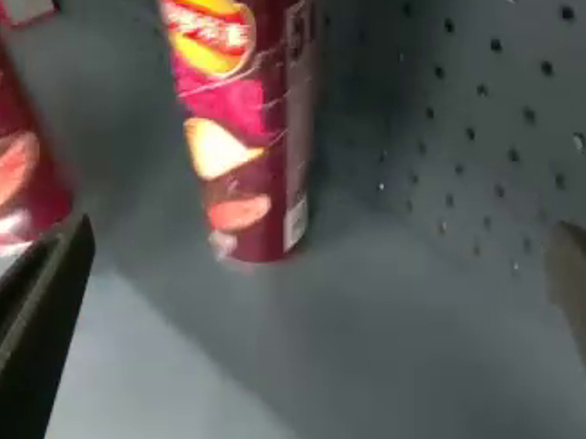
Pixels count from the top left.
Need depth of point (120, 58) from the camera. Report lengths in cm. 51.6
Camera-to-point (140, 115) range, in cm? 46.9
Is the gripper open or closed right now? The gripper is open, with its fingers spread apart at the left and right edges.
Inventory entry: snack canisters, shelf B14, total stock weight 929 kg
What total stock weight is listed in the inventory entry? The listed total stock weight is 929 kg.
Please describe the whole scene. A dark red snack canister with pictures of chips stands on a plain grey surface, and part of a similar canister shows at the left edge. A grey panel dotted with small holes is on the right. Parts of a gripper can be seen at both sides of the photo.
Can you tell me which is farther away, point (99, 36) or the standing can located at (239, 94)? point (99, 36)
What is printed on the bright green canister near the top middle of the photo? The canister is dark red rather than green, and it has a yellow and red logo and pictures of chips on it.
